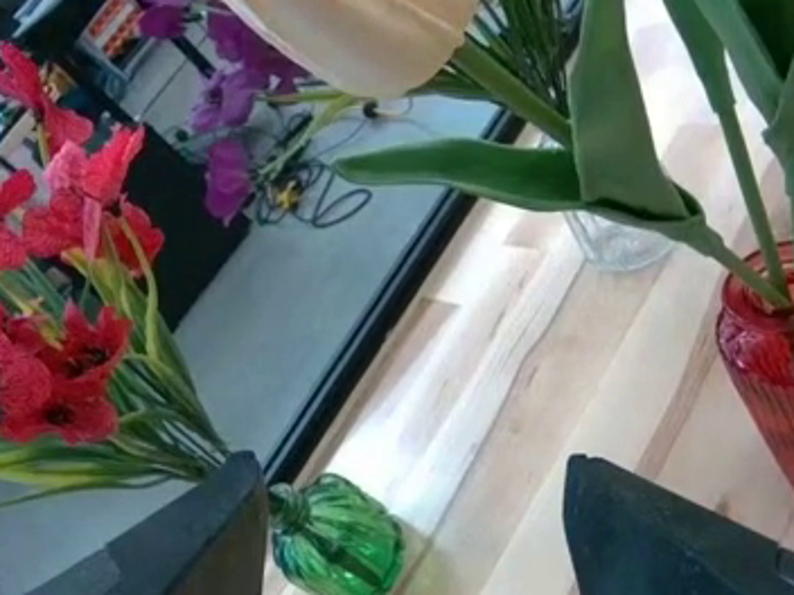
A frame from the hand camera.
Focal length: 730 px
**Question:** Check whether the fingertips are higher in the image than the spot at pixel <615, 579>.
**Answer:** Yes.

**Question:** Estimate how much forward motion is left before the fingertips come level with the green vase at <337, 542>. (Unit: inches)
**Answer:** That'd be 10.0 inches.

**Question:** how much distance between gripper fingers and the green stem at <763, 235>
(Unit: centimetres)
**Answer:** roughly 17.4 centimetres

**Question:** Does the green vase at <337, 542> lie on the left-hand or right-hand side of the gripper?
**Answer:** Left, judging by the image.

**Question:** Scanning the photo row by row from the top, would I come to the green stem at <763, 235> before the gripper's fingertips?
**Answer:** Yes.

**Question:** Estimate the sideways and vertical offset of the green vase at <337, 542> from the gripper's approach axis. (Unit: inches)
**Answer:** Move the gripper 0.8 inches left and 7.1 inches down.

